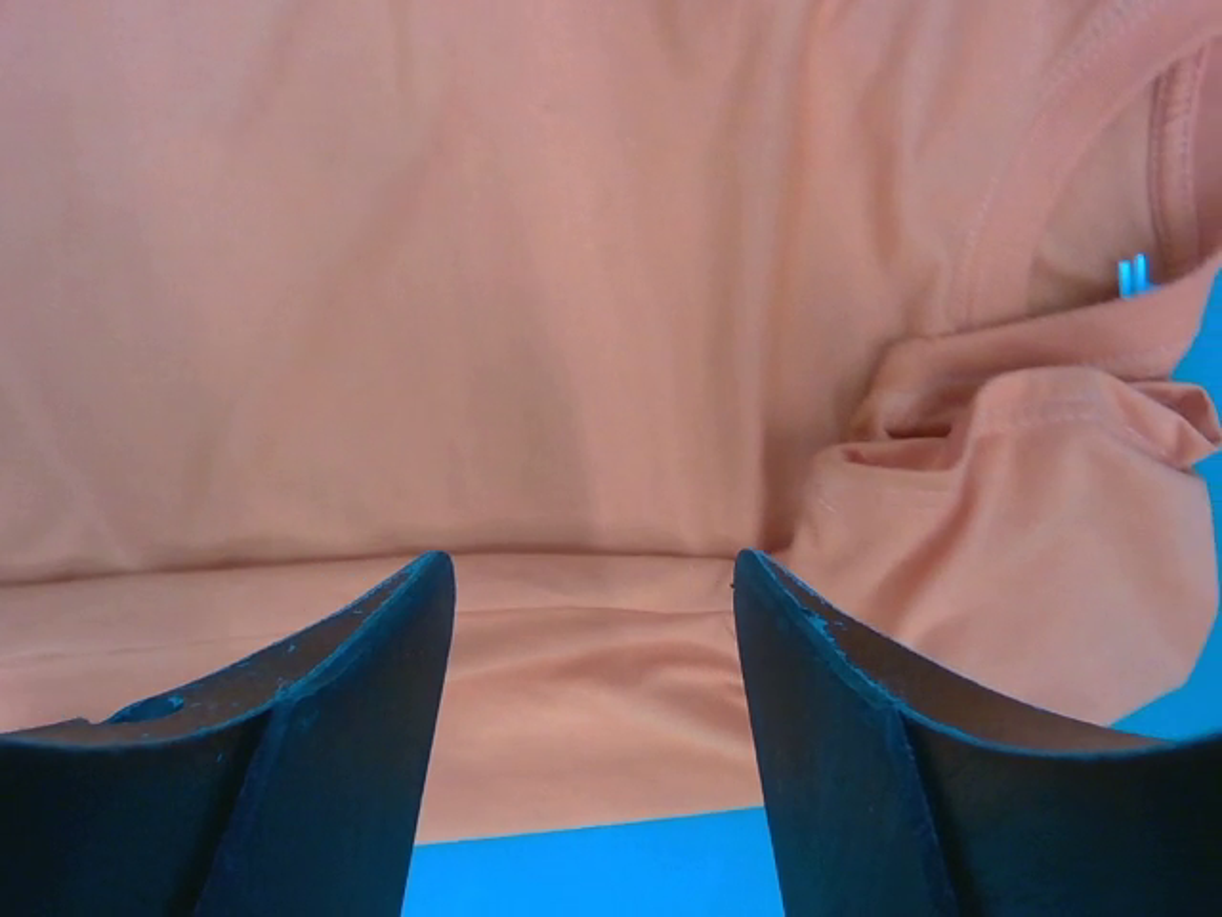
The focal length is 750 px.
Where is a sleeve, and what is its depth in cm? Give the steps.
Location: (1007, 516)
Opposite edges: (809, 485), (1206, 490)
Size in pixels = √((1206 - 809)² + (490 - 485)²) = 397 px
Actual size ≈ 12.1 cm
Depth = focal length × actual size / size in pixels = 750 × 12.1 / 397 = 22.9 cm
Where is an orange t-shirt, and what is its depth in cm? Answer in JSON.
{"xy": [583, 297], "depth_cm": 25.3}
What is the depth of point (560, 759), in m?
0.266
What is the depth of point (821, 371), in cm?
25.5
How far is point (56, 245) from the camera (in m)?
0.253
